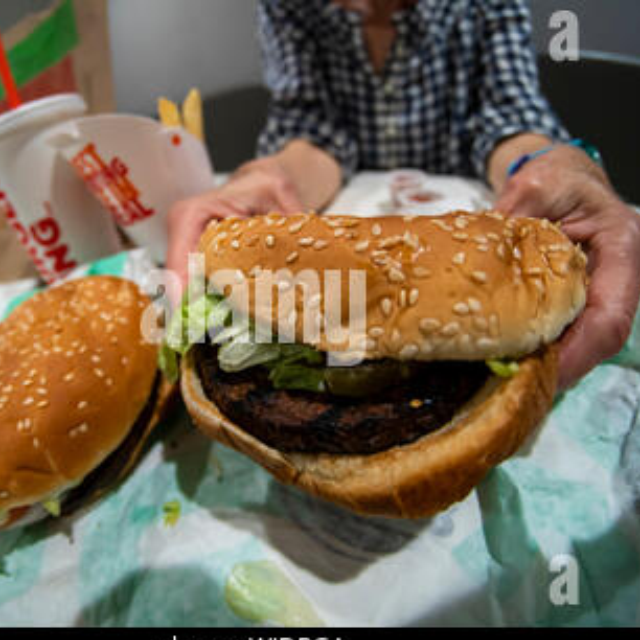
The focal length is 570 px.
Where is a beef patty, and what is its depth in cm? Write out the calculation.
Location: (337, 410)
Edge pixels: (218, 406), (484, 383)
Size in pixels = √((484 − 218)² + (406 − 383)²) = 267 px
Physical size ≈ 9.2 cm
Distance from the camera = focal length × physical size ÷ size in pixels = 570 × 9.2 ÷ 267 = 19.6 cm
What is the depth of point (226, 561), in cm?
24.4
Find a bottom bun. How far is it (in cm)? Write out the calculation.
Location: (408, 463)
Edge pixels: (212, 438), (534, 429)
Size in pixels = √((534 − 212)² + (438 − 429)²) = 322 px
Physical size ≈ 10.6 cm
Distance from the camera = focal length × physical size ÷ size in pixels = 570 × 10.6 ÷ 322 = 18.8 cm
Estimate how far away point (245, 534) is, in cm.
25.0
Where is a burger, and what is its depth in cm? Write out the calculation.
Location: (375, 350)
Edge pixels: (162, 362), (563, 329)
Size in pixels = √((563 − 162)² + (362 − 329)²) = 402 px
Physical size ≈ 13.6 cm
Distance from the camera = focal length × physical size ÷ size in pixels = 570 × 13.6 ÷ 402 = 19.3 cm
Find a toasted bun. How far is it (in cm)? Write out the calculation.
Location: (404, 279)
Edge pixels: (208, 266), (584, 291)
Size in pixels = √((584 − 208)² + (291 − 266)²) = 377 px
Physical size ≈ 12.2 cm
Distance from the camera = focal length × physical size ÷ size in pixels = 570 × 12.2 ÷ 377 = 18.4 cm
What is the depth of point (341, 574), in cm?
23.1
